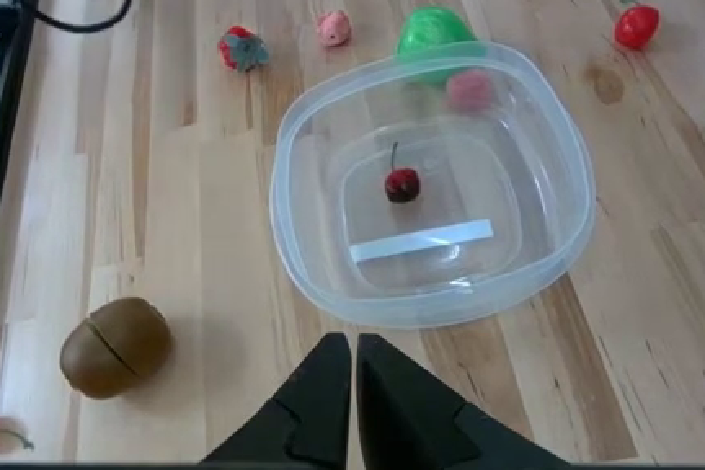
the strawberry at pixel (240, 44) width (real): 3.4 centimetres
the strawberry at pixel (240, 44) distance to camera: 42.2 centimetres
